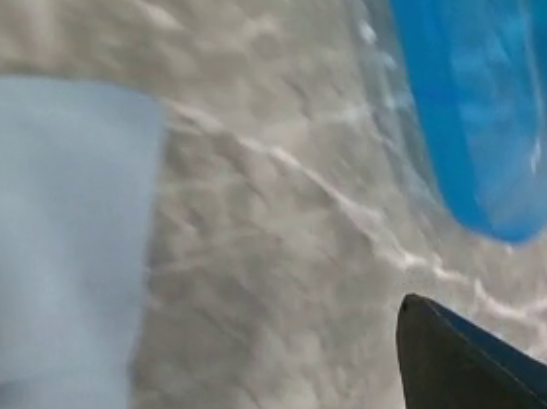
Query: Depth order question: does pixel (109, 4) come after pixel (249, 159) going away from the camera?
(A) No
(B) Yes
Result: A
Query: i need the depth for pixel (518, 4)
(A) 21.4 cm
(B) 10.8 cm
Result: A
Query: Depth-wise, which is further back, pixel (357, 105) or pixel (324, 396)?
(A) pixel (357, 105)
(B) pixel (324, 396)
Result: B
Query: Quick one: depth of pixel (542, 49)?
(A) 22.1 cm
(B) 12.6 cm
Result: A
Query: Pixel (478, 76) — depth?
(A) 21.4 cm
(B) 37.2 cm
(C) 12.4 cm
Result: A
